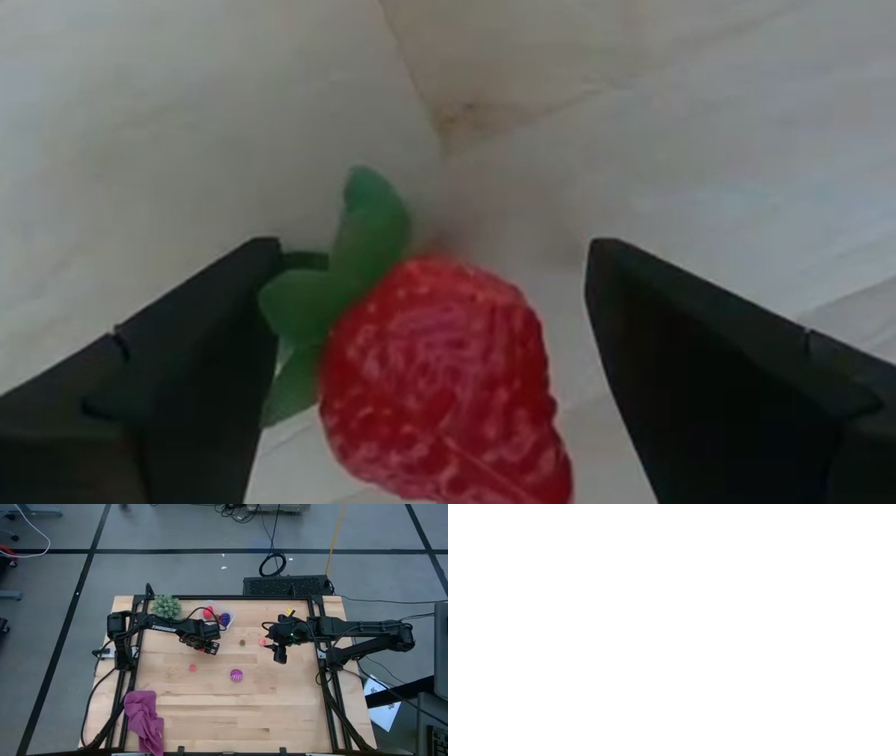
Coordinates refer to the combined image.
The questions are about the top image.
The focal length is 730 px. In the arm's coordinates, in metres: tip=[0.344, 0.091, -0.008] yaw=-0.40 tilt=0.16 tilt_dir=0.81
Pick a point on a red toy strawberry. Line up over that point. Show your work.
Red toy strawberry: at (444, 395)
Going straight down, the gripper lands at: (437, 277)
Error right in the picture ~ -0.003 m
Error up in the picture ~ -0.006 m
Picture right, in the arm's axes = (cos(yaw), sin(yaw)) = (cos(-0.40), sin(-0.40)) = (0.921, -0.389)
Picture up, in the arm's axes = (-sin(yaw), cos(yaw)) = (0.389, 0.921)
Move = error right * picture right + error up * picture up = -0.003 * (0.921, -0.389) + (-0.006) * (0.389, 0.921) = (-0.005, -0.004) m
Target = tip + move = (0.344, 0.091) + (-0.005, -0.004) = (0.339, 0.087) m
Length of the move = sqrt((-0.005)**2 + (-0.004)**2) = 0.006 m
Already lined up (within 0.02 m)? 0.006 < 0.02, so yes
